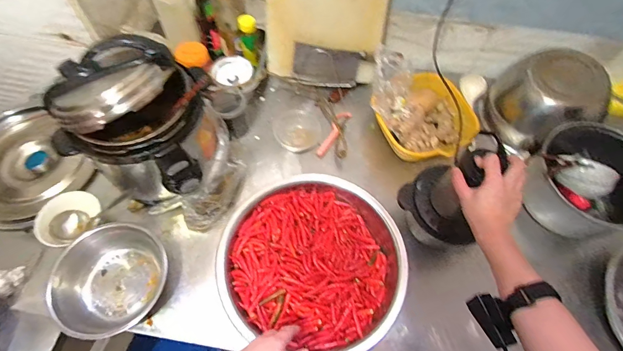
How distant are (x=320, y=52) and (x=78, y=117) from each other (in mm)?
479

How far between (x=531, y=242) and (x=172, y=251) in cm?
70.0

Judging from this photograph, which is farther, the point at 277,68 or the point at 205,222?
the point at 277,68

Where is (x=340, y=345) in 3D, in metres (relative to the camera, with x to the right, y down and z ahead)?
(0.046, 0.267, 0.541)

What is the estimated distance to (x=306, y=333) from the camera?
544 mm

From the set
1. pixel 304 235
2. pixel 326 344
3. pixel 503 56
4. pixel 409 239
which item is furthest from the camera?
pixel 503 56

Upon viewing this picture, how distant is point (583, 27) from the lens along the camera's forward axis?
0.678m

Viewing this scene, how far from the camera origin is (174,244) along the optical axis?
666 millimetres

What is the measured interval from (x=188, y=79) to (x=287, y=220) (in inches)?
12.16

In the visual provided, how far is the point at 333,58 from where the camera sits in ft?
2.481

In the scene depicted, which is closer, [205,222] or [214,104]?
[205,222]

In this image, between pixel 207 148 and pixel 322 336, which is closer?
pixel 322 336

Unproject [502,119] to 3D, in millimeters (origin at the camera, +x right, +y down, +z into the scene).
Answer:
(414, -122, 746)

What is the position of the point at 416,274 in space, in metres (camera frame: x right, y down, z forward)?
(0.201, 0.190, 0.660)

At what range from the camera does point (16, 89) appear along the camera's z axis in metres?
0.909

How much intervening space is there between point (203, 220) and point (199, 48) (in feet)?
1.319

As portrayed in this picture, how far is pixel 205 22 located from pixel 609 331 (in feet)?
3.276

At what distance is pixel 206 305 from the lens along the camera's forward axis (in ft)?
2.050

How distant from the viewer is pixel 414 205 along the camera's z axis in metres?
0.630

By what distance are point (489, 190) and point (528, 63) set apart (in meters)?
0.354

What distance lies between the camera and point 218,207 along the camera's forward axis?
26.41 inches

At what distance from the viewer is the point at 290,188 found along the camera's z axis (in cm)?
65.7

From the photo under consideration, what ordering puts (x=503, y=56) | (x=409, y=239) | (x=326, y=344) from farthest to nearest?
(x=503, y=56)
(x=409, y=239)
(x=326, y=344)
